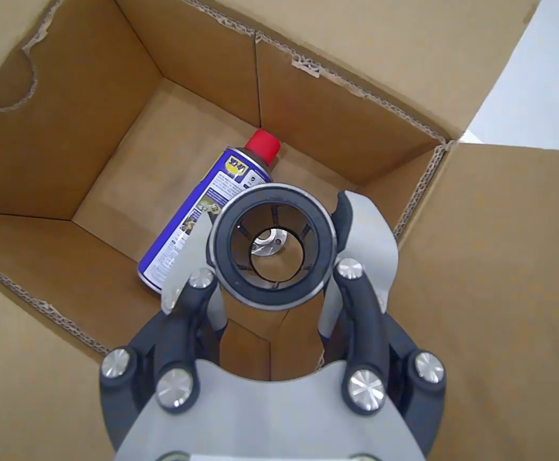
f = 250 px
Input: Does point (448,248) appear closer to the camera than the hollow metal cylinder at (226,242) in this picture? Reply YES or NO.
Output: NO
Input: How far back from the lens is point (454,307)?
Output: Around 12.5 cm.
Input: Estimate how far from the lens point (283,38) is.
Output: The camera is 15.4 cm from point (283,38).
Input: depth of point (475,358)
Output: Depth: 11.0 cm.
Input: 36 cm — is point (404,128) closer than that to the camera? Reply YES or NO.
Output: YES
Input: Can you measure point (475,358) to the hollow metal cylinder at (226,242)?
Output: ~12.2 cm
